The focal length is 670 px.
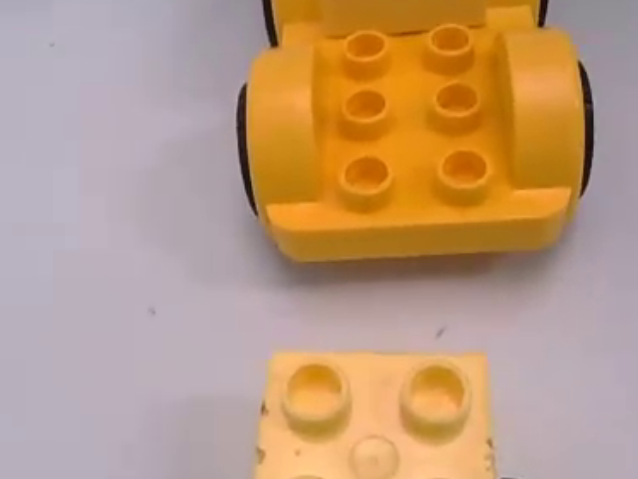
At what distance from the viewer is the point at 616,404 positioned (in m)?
0.105

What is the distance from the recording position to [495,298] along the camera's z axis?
0.120m

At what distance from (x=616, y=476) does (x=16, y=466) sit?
99 mm

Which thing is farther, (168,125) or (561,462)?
(168,125)

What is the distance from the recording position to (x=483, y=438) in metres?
0.087

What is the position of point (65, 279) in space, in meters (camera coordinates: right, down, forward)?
(-0.050, 0.008, 0.136)

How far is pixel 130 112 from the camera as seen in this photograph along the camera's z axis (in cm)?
16.3

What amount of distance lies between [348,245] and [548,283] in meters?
0.038

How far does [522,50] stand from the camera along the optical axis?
0.356ft

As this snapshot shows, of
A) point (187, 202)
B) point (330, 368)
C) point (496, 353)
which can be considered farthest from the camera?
point (187, 202)

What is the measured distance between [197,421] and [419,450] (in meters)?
0.044

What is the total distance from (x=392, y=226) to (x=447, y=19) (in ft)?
0.159

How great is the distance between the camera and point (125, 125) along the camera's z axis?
0.160 metres

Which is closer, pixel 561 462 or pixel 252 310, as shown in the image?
pixel 561 462

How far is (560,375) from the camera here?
109 mm

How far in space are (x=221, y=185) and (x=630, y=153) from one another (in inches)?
3.37

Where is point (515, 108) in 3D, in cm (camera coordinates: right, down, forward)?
(3.1, -2.0, 10.4)

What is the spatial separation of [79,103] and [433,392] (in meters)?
0.118

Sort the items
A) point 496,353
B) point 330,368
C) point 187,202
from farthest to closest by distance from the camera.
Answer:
point 187,202 → point 496,353 → point 330,368

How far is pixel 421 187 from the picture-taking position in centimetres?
11.1

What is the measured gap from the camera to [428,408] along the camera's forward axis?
0.298 feet

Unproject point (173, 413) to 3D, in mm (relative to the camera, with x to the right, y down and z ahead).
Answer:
(-25, 30, 116)

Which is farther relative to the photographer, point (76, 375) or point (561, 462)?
point (76, 375)
